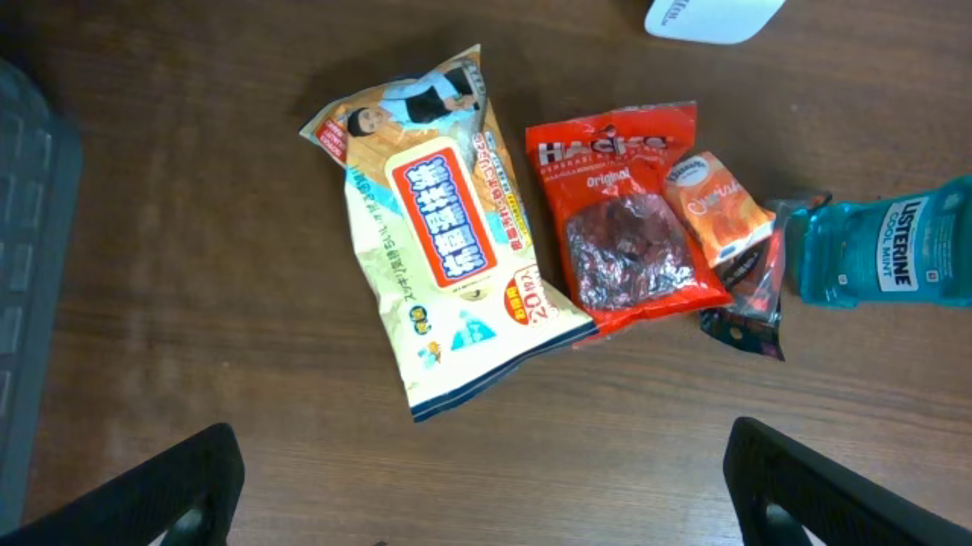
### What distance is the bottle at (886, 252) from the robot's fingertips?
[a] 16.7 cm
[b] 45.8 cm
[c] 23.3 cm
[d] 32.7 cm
d

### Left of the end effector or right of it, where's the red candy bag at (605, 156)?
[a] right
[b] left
a

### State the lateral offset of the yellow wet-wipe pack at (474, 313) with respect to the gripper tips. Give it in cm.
left: 0.8 cm

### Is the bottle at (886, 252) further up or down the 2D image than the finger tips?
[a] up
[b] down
a

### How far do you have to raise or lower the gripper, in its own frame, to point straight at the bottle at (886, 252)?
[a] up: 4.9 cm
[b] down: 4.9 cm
b

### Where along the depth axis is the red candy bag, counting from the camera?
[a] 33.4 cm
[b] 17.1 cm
a

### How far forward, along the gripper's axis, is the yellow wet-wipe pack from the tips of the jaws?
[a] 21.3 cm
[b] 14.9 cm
a

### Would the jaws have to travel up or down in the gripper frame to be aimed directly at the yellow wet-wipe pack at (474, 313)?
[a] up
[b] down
b

